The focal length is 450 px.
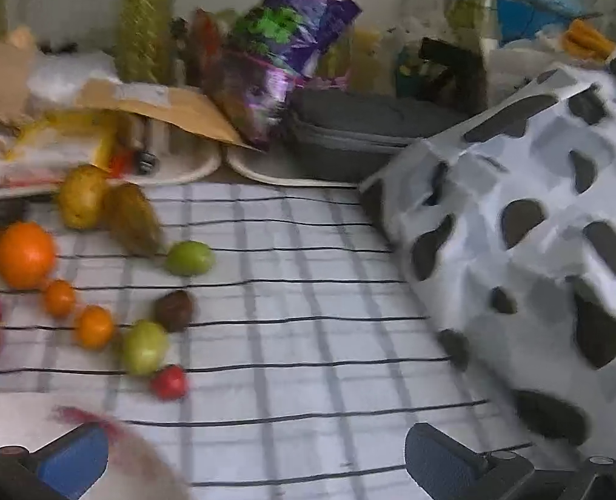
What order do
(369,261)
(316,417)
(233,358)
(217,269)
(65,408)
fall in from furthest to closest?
(369,261), (217,269), (233,358), (316,417), (65,408)

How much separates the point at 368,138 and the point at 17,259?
32.1 cm

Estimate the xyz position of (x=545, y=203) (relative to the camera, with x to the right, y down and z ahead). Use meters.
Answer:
(0.204, -0.046, 0.352)

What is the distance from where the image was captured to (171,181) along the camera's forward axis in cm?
42.4

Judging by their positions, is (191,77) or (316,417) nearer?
(316,417)

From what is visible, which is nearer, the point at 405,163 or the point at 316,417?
the point at 316,417

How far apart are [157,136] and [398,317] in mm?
316

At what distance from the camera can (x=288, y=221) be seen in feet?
1.358

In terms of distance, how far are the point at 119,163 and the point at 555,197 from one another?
1.402 ft

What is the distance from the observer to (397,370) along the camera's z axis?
0.976ft

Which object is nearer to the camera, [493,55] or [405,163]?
[405,163]

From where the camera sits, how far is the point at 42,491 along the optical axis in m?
0.062

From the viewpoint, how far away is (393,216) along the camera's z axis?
15.49 inches

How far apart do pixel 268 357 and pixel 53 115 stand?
394 millimetres

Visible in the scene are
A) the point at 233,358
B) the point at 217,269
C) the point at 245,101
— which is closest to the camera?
the point at 233,358

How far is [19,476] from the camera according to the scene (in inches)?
2.55

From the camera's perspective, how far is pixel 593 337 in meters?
0.250

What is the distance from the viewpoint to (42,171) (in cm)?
40.3

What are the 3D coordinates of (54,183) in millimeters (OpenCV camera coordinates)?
(-249, -74, 402)

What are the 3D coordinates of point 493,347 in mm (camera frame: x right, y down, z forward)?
(133, 65, 300)

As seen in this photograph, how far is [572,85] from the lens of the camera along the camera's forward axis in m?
0.370

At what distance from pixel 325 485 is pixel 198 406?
8.9cm

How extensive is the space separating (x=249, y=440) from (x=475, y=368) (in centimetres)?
16.8
